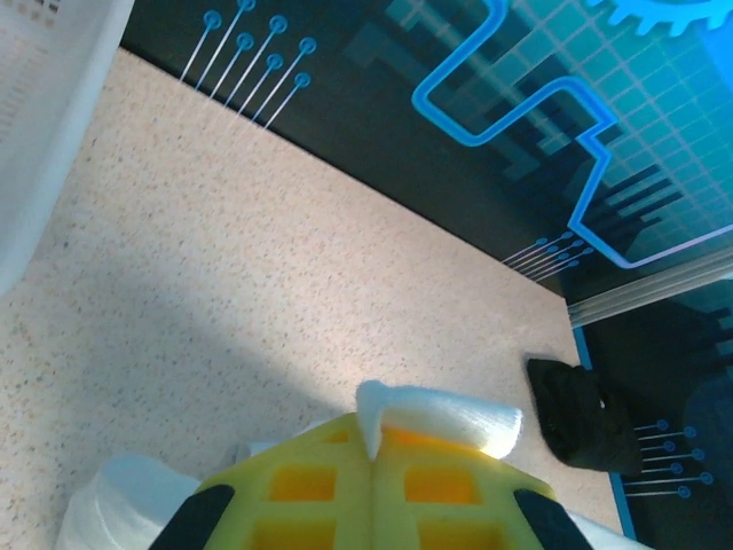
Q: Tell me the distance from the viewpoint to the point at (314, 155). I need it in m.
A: 0.610 metres
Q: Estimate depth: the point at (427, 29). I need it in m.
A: 0.467 metres
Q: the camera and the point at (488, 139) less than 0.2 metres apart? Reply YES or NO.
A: NO
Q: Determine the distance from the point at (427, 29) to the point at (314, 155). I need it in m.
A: 0.220 metres
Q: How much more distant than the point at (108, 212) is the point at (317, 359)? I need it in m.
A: 0.085 metres
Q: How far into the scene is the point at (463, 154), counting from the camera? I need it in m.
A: 0.613 metres
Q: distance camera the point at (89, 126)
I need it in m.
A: 0.413 metres
